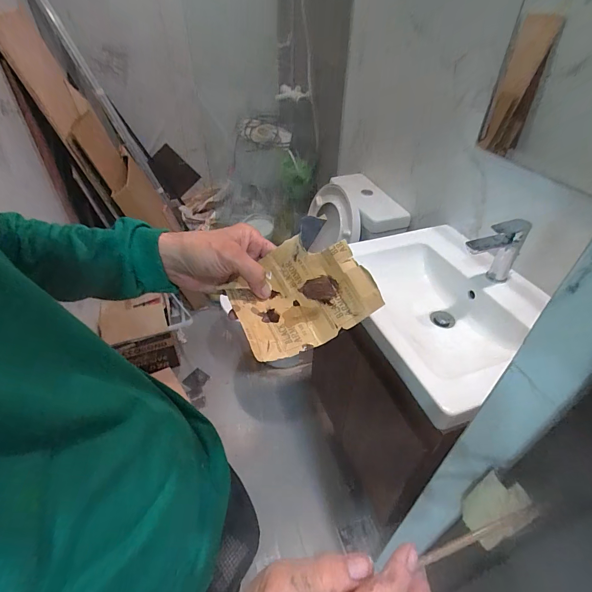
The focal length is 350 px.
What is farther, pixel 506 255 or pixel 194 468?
pixel 506 255

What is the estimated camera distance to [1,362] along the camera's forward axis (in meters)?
0.216

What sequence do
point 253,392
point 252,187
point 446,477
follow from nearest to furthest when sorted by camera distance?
1. point 446,477
2. point 253,392
3. point 252,187

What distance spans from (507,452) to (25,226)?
51.5 centimetres

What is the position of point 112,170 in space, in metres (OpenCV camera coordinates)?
(-0.814, -0.554, 1.531)

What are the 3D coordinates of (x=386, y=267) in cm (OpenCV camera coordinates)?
(24.8, -7.8, 94.4)

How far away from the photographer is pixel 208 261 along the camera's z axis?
0.326m

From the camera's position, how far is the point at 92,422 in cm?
27.4

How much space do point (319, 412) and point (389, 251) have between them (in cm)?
75.7

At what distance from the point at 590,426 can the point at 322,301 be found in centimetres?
21.5

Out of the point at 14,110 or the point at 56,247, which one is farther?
the point at 14,110

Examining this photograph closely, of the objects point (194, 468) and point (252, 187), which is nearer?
point (194, 468)

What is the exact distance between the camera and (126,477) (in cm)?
28.4

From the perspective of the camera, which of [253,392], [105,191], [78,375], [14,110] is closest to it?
[78,375]

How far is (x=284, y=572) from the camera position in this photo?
8.31 inches

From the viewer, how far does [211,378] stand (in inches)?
62.88

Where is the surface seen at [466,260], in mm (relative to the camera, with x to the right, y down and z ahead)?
(453, -95, 917)

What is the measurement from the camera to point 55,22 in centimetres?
149.5

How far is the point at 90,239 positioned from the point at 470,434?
1.443 ft

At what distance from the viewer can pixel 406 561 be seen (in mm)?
201

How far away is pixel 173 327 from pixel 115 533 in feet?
4.146

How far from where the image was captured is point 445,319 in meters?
0.902

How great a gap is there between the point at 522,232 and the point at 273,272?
0.678 meters
